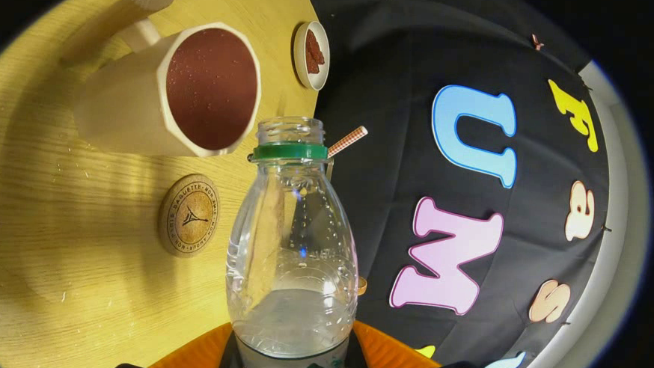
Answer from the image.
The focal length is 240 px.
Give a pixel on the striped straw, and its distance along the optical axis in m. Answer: (x=347, y=141), 0.34 m
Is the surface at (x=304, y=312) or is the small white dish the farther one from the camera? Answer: the small white dish
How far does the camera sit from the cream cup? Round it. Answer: 0.13 m
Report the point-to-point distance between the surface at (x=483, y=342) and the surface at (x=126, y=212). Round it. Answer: 1.00 m
